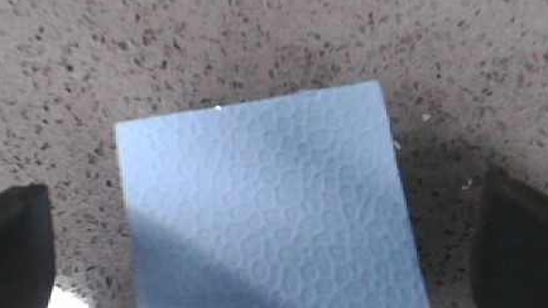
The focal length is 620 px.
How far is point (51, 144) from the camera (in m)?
0.194
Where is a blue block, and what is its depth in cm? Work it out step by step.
Pixel: (280, 287)
Endpoints: (137, 270), (410, 224)
Size in the image = √((410 − 137)² + (270 − 224)²) = 277 px
Real size ≈ 5.7 cm
Distance from the camera = focal length × real size ÷ size in the image = 620 × 5.7 ÷ 277 = 12.8 cm
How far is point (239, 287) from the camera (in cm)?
12.7
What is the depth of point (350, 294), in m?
0.127
